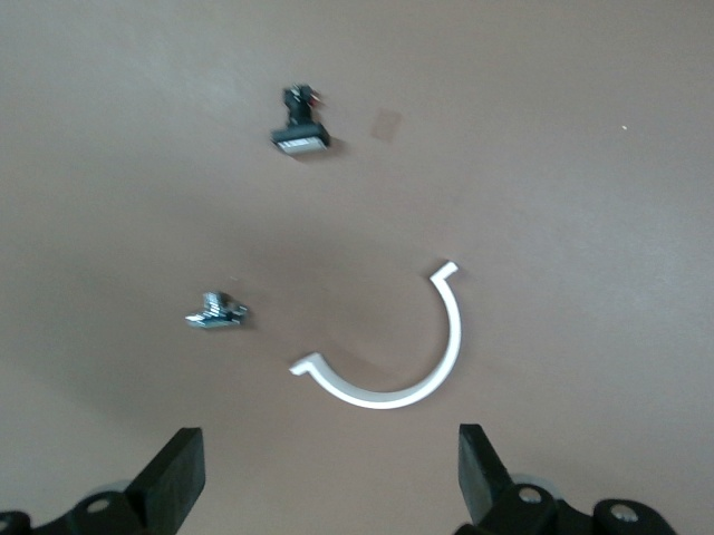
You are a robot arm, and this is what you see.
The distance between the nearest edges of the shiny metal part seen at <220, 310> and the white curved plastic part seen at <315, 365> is 7.0 centimeters.
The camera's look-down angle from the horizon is 79 degrees.
